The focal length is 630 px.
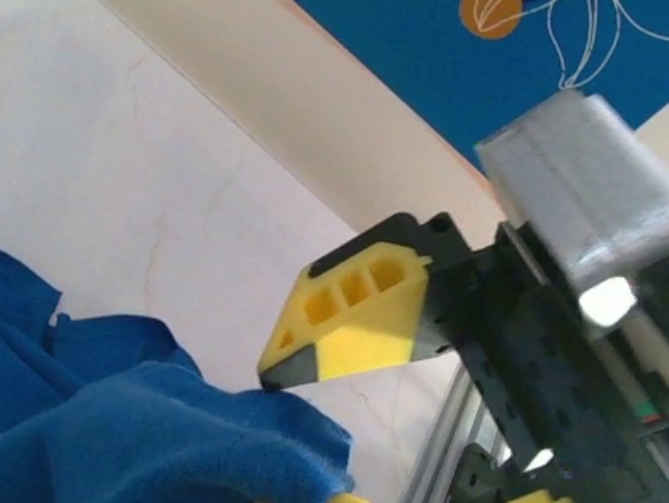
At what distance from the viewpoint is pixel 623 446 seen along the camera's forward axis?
156mm

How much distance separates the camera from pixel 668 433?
6.37 inches

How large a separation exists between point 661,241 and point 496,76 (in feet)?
1.940

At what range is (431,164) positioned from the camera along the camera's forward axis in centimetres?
74.5

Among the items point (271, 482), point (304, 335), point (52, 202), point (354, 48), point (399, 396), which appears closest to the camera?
point (271, 482)

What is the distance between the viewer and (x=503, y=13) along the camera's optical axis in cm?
64.5

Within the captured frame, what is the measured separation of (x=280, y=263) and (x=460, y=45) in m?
0.293

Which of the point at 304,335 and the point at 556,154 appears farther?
the point at 304,335

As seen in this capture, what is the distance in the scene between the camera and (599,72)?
0.634 m

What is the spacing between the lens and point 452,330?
0.225 metres

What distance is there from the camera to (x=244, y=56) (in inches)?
30.63

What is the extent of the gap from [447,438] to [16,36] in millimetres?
588

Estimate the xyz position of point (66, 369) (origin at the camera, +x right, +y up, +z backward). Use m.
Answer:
(-0.184, -0.080, -0.417)

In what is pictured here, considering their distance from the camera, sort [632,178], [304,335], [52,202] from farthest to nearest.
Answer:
[52,202], [304,335], [632,178]

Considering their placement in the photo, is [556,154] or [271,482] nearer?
[271,482]

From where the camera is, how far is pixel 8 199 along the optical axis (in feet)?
1.650

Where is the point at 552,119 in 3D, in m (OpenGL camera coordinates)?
(0.045, 0.027, -0.134)

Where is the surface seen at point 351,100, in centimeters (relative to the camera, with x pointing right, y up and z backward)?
(1.9, 17.5, -74.9)

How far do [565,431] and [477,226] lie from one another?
0.592 metres

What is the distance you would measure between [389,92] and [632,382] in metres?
0.597

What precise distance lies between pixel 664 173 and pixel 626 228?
0.013 meters

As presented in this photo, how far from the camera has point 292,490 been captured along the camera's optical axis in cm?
8.2

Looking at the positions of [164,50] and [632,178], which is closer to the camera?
[632,178]
